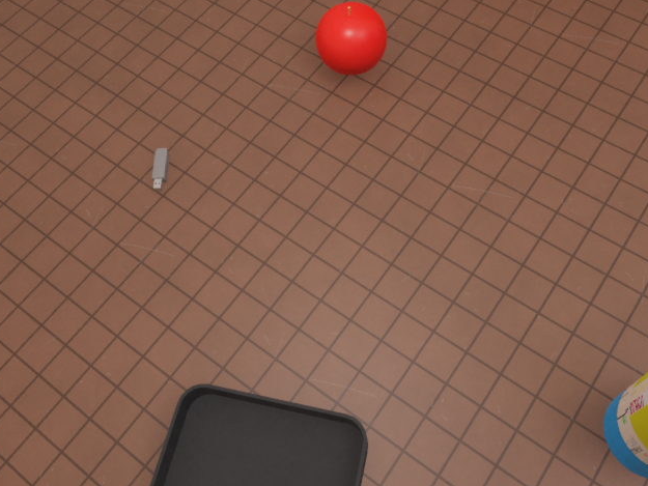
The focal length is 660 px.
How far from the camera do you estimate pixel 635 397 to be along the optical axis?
51.2 centimetres

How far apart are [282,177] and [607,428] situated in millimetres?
400

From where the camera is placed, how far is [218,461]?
597mm

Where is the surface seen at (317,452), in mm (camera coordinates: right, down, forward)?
(-5, 184, 593)

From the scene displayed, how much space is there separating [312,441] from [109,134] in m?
0.424

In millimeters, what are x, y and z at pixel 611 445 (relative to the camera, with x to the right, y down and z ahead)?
(245, 172, 570)

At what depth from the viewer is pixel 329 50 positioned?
73.2 cm

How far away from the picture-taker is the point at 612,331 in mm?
621

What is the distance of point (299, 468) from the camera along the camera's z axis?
0.589 metres

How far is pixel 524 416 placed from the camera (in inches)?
23.40

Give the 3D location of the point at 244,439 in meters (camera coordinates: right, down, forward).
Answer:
(-0.071, 0.176, 0.604)

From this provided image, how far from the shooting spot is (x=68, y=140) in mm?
774

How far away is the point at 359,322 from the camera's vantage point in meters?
0.646

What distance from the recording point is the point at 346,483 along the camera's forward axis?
0.580 metres

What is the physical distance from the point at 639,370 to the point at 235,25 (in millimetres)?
603
